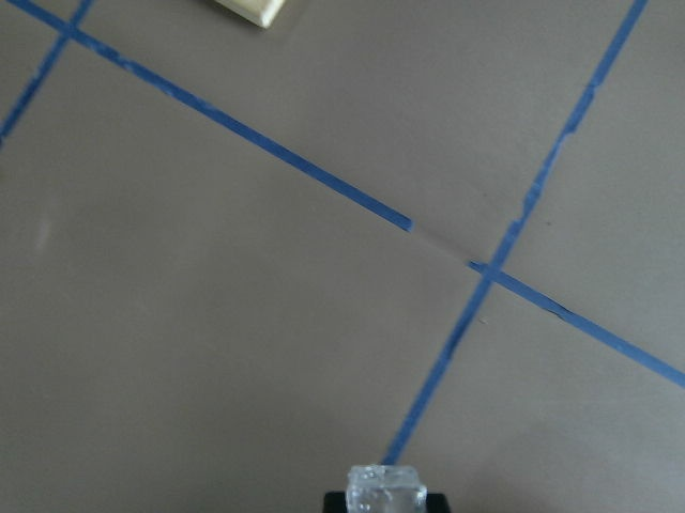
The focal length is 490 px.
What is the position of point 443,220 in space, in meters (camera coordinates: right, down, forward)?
(0.080, -0.027, 0.396)

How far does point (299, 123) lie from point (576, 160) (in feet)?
0.743

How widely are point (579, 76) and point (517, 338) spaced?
221mm

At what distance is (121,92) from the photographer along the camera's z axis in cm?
41.2

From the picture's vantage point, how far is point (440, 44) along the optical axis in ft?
1.350

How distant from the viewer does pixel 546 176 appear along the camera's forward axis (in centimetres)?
39.8

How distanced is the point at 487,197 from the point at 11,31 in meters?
0.425

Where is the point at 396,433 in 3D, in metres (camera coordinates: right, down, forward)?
(0.041, 0.137, 0.380)

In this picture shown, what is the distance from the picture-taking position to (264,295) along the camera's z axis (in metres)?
0.393

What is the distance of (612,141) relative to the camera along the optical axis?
40.0 centimetres

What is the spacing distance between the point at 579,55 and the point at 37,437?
0.533 m

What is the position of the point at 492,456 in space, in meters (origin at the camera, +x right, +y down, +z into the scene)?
(0.114, 0.154, 0.377)

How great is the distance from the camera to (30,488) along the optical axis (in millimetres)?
381

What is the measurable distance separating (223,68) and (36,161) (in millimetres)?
172

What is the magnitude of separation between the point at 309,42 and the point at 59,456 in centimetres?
38.7

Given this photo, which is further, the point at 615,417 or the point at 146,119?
the point at 146,119

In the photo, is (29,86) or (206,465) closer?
(206,465)

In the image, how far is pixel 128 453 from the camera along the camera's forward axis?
0.382 meters

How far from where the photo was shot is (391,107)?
0.406 metres

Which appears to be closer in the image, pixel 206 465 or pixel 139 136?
pixel 206 465

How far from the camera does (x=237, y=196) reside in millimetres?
401
